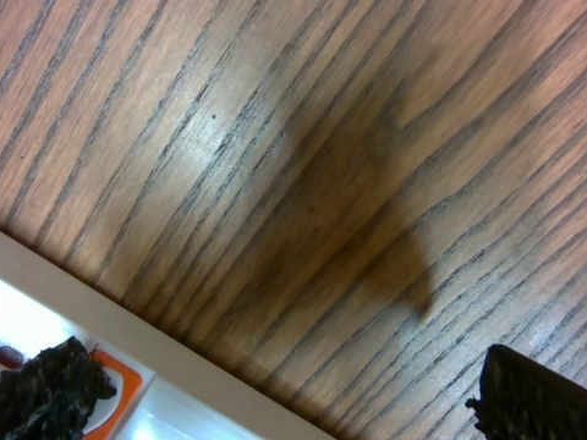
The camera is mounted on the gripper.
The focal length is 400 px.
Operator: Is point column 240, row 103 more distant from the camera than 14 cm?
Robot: nope
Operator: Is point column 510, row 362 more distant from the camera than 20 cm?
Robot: nope
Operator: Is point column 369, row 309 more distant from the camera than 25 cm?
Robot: nope
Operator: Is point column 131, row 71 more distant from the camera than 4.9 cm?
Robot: yep
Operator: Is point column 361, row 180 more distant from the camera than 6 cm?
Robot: yep
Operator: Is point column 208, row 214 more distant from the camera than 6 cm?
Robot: yep
